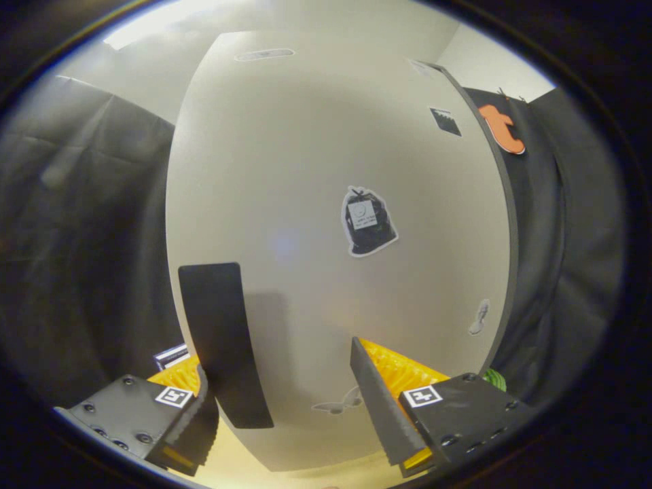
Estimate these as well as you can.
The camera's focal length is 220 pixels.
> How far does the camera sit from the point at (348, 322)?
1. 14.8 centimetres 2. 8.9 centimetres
1
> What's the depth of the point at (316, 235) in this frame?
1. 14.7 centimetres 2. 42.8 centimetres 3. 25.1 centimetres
1
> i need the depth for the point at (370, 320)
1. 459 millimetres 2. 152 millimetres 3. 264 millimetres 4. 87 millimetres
2
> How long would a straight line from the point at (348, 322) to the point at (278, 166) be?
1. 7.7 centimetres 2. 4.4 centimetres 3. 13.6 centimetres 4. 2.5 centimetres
3
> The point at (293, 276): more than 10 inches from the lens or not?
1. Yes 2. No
2
